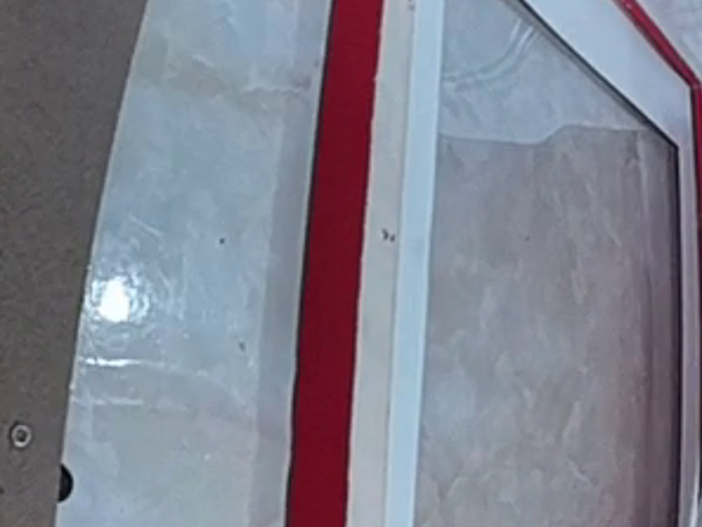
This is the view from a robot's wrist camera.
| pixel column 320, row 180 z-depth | 23.0 cm |
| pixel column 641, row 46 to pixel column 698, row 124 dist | 9.4 cm |
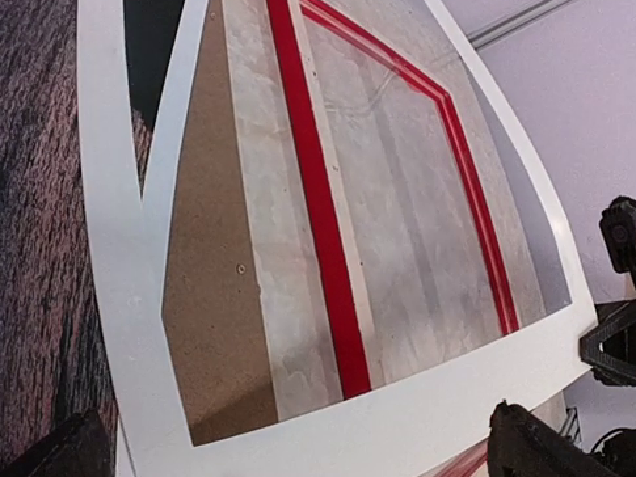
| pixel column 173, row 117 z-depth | 22.2 cm |
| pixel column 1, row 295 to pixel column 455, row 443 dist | 21.8 cm |
